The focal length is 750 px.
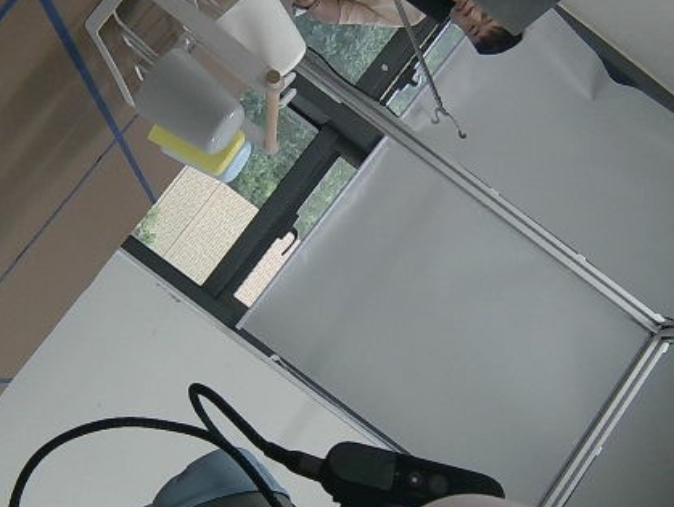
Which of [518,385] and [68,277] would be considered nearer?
[68,277]

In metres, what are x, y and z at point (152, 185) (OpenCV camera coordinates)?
(-0.308, -0.112, 1.248)

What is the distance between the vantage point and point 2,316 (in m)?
1.009

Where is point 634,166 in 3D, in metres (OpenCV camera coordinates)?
(1.148, -0.334, 2.929)

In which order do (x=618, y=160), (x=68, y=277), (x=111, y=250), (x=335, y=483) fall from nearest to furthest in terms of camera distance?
1. (x=335, y=483)
2. (x=68, y=277)
3. (x=111, y=250)
4. (x=618, y=160)

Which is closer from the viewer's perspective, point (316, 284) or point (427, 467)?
point (427, 467)

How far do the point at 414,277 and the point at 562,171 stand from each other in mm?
726

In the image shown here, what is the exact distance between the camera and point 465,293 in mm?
2755

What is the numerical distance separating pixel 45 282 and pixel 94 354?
50.70 inches

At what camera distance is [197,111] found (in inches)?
27.45

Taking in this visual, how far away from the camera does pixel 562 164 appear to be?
2.907 m

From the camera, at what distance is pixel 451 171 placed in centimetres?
141.6

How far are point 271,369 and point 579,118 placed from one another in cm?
154.5

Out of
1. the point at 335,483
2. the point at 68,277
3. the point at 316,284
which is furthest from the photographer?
the point at 316,284

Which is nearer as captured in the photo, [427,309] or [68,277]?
[68,277]

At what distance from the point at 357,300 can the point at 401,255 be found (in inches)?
9.06

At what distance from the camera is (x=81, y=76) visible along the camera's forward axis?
0.756 meters

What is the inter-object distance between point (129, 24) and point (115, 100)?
12.6 centimetres

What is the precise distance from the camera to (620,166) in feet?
9.595

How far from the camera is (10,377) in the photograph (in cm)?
125.2

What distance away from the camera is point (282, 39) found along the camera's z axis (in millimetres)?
740

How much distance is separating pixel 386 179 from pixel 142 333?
1043mm

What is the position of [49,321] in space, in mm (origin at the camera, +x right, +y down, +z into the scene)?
(-479, 113, 1234)
